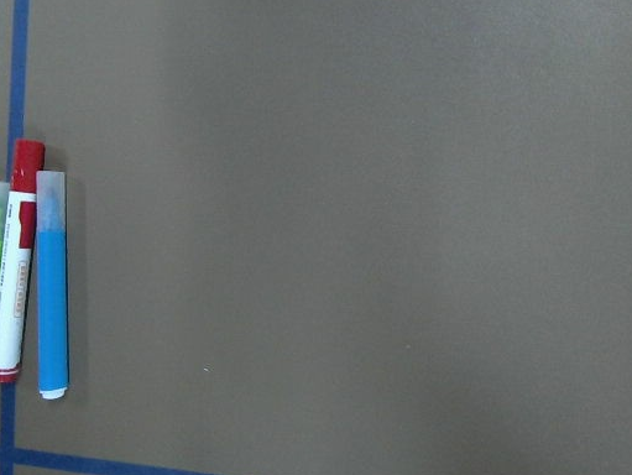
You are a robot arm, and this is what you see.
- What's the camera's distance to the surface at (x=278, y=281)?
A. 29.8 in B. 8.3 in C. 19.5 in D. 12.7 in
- D
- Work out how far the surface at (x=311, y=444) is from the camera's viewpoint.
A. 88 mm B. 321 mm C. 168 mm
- B
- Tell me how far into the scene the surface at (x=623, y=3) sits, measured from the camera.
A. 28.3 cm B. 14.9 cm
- A
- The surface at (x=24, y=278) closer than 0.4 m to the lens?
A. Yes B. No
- A
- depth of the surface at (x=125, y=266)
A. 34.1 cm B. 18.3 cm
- A
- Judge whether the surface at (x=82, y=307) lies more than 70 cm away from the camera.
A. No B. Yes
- A
